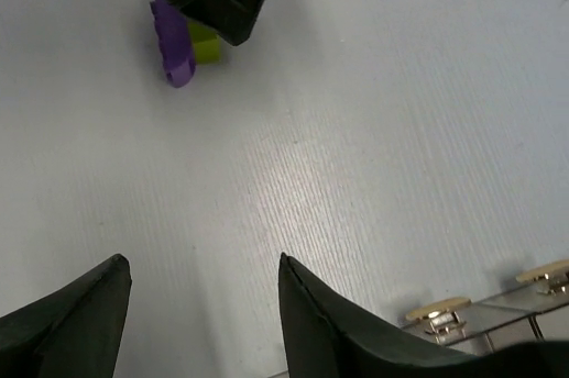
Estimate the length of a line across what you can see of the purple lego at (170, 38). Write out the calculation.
Real span ~ 2.3 cm
Edges: (159, 41), (190, 35)
Span in pixels = sqrt((190 - 159)**2 + (41 - 35)**2) = 32 px
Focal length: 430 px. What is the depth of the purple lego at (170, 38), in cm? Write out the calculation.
Distance = focal length * real span / span in pixels = 430 * 2.3 / 32 = 30.9 cm
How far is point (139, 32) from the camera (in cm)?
34.3
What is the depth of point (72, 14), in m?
0.347
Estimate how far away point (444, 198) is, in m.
0.319
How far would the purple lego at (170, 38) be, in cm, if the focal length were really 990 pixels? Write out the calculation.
Distance = focal length * real span / span in pixels = 990 * 2.3 / 32 = 71.2 cm
